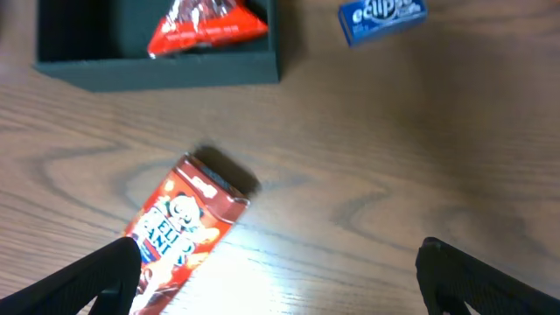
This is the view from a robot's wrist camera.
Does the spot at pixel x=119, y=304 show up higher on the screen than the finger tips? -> Nope.
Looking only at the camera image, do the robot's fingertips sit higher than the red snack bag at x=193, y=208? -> Nope.
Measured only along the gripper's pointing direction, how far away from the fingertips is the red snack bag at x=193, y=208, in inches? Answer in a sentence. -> Counting only the direction the gripper points, the red snack bag at x=193, y=208 is ahead of the jaw tips by 5 in.
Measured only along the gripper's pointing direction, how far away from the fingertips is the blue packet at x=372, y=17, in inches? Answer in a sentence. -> Counting only the direction the gripper points, the blue packet at x=372, y=17 is ahead of the jaw tips by 9 in.
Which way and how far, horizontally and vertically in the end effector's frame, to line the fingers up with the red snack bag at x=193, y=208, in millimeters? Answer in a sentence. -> The alignment correction needed for the red snack bag at x=193, y=208 in the gripper frame is 74 mm to the left and 74 mm down.
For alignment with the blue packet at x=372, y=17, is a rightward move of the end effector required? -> yep
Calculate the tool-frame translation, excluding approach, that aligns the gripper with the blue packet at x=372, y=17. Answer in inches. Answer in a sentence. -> The sideways and vertical offset from the gripper's axis to the blue packet at x=372, y=17 is 4 in to the right and 3 in up.
